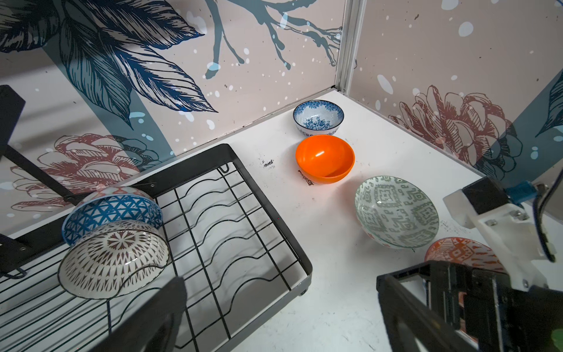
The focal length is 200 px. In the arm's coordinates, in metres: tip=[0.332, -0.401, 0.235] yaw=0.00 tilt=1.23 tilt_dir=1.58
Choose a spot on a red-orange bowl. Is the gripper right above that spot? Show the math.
Red-orange bowl: at (456, 253)
Going straight down, the gripper lands at: (287, 339)
Error right in the image ≈ 0.228 m
Error up in the image ≈ 0.078 m
Image right, in the arm's axes = (cos(yaw), sin(yaw)) = (cos(0.00), sin(0.00)) = (1.000, 0.000)
Image up, in the arm's axes = (-sin(yaw), cos(yaw)) = (0.000, 1.000)
Move = error right × image right + error up × image up = 0.228 × (1.000, 0.000) + 0.078 × (0.000, 1.000) = (0.228, 0.078) m
New position = tip + move = (0.332, -0.401) + (0.228, 0.078) = (0.560, -0.323) m
Distance to move = √(0.228² + 0.078²) = 0.241 m
Lined up (within 0.02 m)? 0.241 ≥ 0.02, so no
